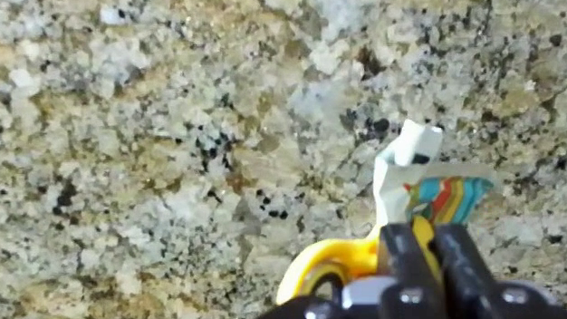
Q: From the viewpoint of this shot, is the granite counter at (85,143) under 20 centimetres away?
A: No
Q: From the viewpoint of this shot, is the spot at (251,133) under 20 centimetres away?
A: No
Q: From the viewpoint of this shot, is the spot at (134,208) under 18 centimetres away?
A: No
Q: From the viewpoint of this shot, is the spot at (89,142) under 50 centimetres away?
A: Yes
